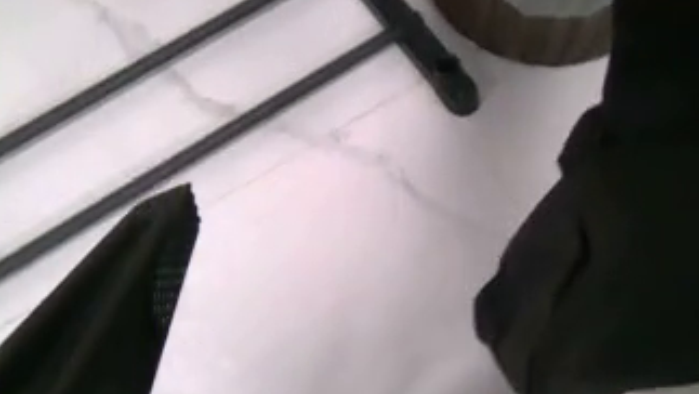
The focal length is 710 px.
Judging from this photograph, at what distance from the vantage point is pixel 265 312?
2.513 feet

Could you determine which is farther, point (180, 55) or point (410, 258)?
point (180, 55)

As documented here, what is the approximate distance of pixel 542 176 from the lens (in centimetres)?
80.3

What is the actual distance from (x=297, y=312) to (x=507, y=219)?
25.5cm

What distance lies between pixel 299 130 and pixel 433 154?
0.16 m

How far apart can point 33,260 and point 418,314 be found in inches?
17.09

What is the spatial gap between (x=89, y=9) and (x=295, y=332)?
0.52 metres

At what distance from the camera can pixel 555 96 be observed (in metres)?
0.84

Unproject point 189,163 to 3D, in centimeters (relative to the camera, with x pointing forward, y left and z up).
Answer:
(84.1, 18.3, 3.8)

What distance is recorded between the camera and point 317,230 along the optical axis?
800mm

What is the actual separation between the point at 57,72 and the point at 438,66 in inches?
18.85

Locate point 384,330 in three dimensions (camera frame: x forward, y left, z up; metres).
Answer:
(0.749, -0.039, -0.143)

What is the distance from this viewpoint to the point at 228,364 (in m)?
0.75

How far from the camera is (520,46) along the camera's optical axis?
81.5cm

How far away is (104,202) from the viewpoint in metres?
0.83

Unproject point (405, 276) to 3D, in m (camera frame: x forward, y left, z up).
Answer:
(0.770, -0.064, -0.088)

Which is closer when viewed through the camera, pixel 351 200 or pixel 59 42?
pixel 351 200

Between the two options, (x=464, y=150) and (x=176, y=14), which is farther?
(x=176, y=14)

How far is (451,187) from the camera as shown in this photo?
807mm

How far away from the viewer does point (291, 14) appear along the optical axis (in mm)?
923

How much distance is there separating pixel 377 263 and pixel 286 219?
0.12 metres
